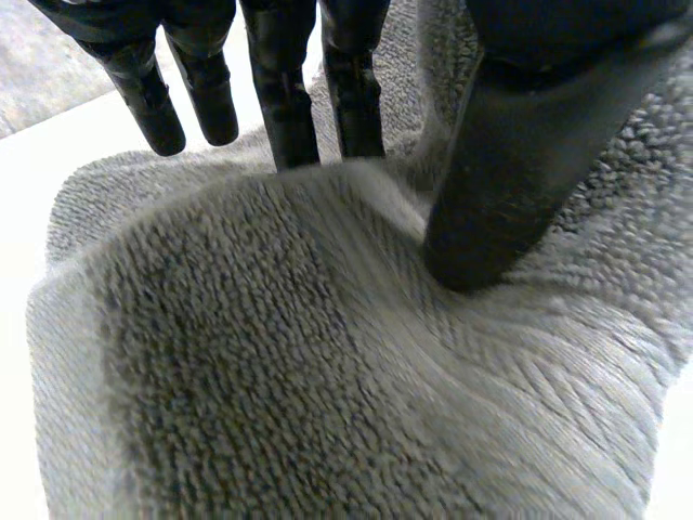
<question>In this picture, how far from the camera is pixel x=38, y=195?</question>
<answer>36.3 cm</answer>
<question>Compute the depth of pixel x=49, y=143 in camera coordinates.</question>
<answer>45.5 cm</answer>
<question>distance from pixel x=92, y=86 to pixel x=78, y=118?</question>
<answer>8.3 cm</answer>
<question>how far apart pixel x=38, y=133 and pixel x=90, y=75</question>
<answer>12.1 cm</answer>
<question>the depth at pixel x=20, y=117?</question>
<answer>51.0 cm</answer>
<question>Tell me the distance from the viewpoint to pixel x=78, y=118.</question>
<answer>50.9 cm</answer>
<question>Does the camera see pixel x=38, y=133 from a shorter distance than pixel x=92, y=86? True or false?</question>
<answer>true</answer>
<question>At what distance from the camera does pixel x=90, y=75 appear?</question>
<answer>55.6 cm</answer>
